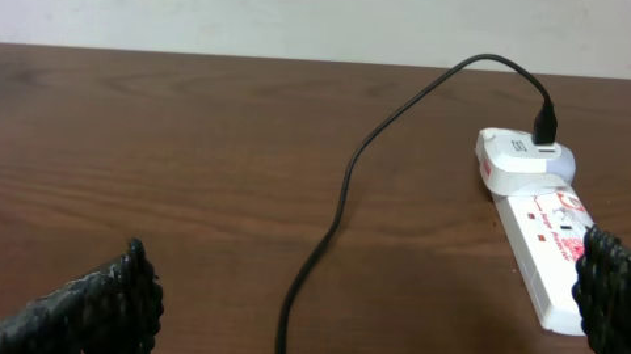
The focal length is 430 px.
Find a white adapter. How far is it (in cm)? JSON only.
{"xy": [526, 171], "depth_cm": 33.1}
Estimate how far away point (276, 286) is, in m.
0.286
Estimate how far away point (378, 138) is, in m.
0.448
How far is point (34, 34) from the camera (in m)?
0.605
